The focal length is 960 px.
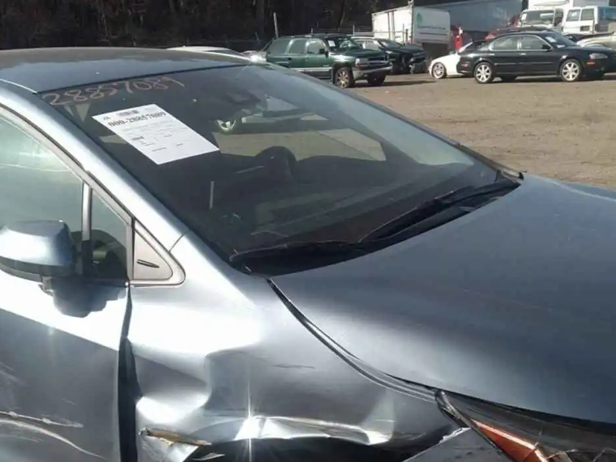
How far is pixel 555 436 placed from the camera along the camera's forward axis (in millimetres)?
2101

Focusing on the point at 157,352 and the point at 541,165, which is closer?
the point at 157,352

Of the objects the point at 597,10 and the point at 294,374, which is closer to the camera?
the point at 294,374

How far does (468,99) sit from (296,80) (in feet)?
61.1

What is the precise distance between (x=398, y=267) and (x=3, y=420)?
4.38ft

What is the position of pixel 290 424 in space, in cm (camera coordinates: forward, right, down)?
(234, -4, 48)

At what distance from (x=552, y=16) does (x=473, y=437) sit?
163ft

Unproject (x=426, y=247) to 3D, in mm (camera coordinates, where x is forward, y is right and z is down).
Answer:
(2796, 339, 50)

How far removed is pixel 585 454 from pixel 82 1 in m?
44.7

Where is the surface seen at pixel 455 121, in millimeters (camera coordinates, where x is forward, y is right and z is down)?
(17000, 2525, -1861)

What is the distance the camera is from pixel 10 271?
2.74 meters

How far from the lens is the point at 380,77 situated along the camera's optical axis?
28.7m

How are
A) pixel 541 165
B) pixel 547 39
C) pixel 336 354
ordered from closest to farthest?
pixel 336 354 < pixel 541 165 < pixel 547 39

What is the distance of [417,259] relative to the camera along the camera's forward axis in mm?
2692

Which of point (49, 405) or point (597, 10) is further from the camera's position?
point (597, 10)

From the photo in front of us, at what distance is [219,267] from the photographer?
2.57 metres

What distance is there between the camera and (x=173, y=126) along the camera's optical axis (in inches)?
124

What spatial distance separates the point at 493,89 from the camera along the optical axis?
24921 millimetres

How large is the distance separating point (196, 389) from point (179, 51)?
2.08 m

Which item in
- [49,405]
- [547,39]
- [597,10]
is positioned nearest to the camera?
[49,405]

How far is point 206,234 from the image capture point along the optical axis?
269 cm

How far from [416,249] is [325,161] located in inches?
31.0

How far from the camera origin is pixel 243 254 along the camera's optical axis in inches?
104
